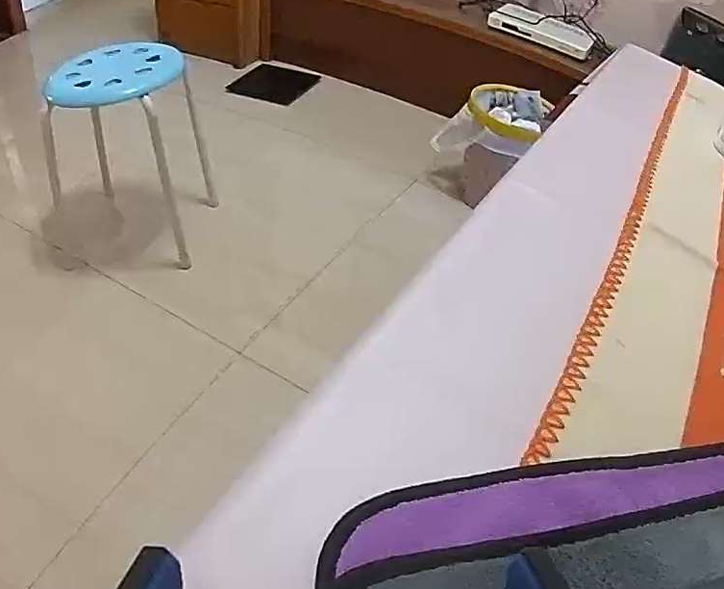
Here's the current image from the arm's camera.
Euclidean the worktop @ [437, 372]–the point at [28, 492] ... 99.9 cm.
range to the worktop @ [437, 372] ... 29.3 cm.
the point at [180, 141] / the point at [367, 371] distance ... 168.3 cm.
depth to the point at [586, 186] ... 43.9 cm.
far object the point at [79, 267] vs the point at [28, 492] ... The point at [79, 267].
